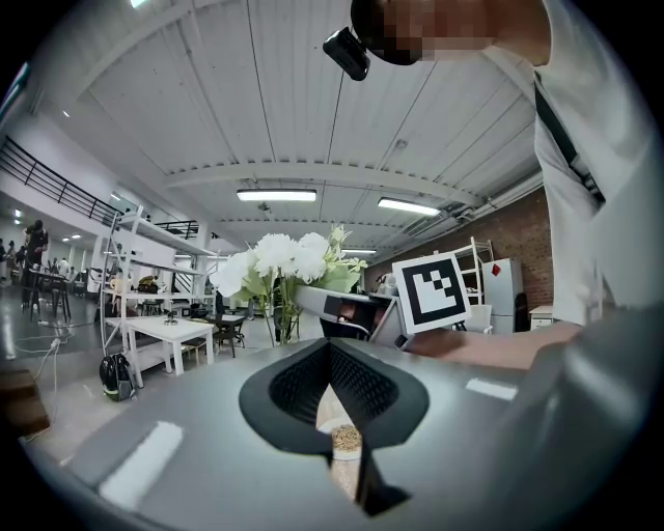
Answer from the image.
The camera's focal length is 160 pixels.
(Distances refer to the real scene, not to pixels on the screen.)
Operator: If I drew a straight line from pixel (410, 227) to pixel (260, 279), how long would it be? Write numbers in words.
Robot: Four hundred forty-five centimetres.
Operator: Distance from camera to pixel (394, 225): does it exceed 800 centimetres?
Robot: No.
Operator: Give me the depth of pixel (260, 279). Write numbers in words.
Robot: Eighteen centimetres.
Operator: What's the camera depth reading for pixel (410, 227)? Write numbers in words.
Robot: Three hundred eighty-nine centimetres.
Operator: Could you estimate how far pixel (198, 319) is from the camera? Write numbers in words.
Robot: One hundred ninety-four centimetres.
